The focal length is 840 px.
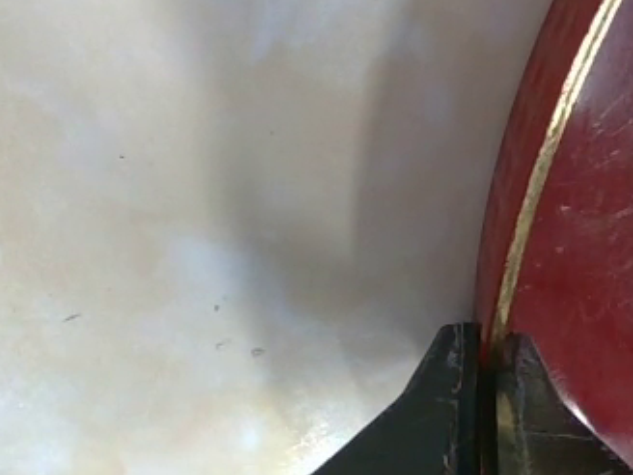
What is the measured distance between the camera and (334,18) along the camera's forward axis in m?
0.120

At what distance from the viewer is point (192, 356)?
0.141 metres

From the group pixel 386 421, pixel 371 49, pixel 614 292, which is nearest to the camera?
pixel 386 421

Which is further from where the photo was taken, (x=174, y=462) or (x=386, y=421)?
(x=174, y=462)

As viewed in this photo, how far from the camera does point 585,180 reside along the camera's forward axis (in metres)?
0.133

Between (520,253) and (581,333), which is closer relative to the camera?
(520,253)

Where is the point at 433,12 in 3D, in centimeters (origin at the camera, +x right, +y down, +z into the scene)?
(1.7, -3.3, 12.2)

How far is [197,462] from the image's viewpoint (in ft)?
0.494

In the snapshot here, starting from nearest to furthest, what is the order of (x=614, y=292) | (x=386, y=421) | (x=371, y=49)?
(x=386, y=421) < (x=371, y=49) < (x=614, y=292)

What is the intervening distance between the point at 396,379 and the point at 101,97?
2.76 inches

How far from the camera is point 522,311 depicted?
5.56 inches

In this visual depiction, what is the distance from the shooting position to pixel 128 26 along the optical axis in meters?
0.115

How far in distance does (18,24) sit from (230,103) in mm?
28

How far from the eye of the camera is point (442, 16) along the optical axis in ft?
0.404

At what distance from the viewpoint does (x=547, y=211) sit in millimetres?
134

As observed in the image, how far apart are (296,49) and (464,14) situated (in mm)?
26

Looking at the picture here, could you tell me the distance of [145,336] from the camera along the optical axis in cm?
13.7

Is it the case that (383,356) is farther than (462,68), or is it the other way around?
(383,356)

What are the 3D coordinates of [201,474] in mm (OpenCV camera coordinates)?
(-19, 41, 152)

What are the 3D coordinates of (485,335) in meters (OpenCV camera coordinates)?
(0.026, 0.015, 0.128)

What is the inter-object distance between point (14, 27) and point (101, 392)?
0.188 feet

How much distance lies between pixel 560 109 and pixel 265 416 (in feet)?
0.247
